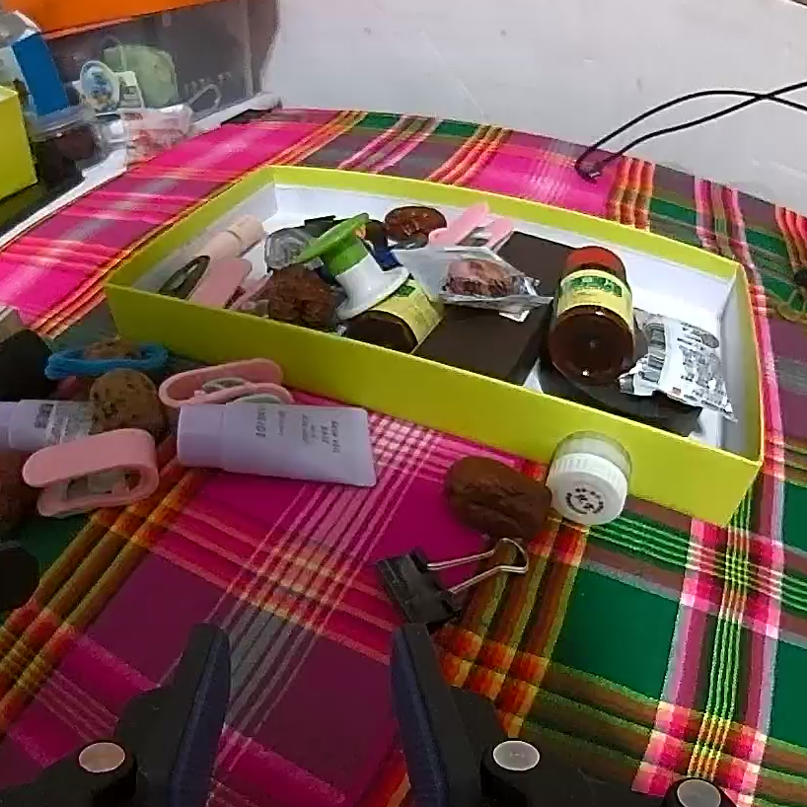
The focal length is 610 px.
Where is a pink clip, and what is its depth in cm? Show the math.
Position in the image: (95, 475)
Endpoints: (84, 436), (99, 509)
Span in the image = sqrt((99 - 84)^2 + (509 - 436)^2) = 75 px
Real span: about 2.7 cm
Depth = focal length * real span / span in the image = 610 * 2.7 / 75 = 22.0 cm
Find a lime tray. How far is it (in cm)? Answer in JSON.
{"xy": [419, 387], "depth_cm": 21.2}
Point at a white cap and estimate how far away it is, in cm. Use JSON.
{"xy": [588, 477], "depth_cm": 17.6}
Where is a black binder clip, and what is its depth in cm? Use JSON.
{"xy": [435, 579], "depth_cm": 17.6}
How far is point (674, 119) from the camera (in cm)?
45.6
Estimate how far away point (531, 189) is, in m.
0.37
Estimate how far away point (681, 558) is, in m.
0.18
